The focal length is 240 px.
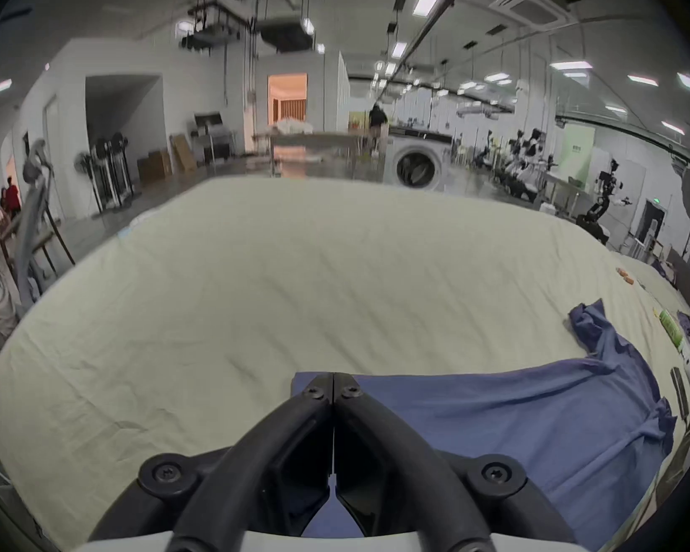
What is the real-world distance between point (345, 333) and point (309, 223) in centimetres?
31.9

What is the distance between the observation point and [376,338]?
0.907 feet

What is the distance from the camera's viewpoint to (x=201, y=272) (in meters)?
0.342

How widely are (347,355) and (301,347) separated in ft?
0.169

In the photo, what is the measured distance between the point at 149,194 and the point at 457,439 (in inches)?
171.67

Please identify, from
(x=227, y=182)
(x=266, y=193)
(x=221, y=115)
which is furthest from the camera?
(x=221, y=115)

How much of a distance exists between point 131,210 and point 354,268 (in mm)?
3513

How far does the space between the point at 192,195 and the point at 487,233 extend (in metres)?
0.948

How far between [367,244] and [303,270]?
6.00 inches

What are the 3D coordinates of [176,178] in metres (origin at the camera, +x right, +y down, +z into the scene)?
(-3.264, -1.901, 3.589)

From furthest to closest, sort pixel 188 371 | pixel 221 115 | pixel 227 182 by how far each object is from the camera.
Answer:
pixel 221 115 → pixel 227 182 → pixel 188 371

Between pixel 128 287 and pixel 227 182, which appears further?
pixel 227 182

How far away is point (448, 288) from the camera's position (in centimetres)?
36.8

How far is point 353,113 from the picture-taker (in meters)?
6.107

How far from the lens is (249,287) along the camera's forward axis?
325 mm

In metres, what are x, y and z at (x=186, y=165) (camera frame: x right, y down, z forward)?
(-3.429, -2.422, 4.032)

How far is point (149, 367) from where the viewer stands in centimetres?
19.3

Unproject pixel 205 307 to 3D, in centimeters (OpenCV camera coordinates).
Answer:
(-18.7, 4.4, 28.2)

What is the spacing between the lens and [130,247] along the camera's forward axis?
386 millimetres

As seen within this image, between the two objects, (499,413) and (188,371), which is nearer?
(499,413)

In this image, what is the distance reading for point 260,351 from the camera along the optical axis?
0.793ft

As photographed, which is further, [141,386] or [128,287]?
[128,287]

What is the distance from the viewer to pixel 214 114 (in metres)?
4.204
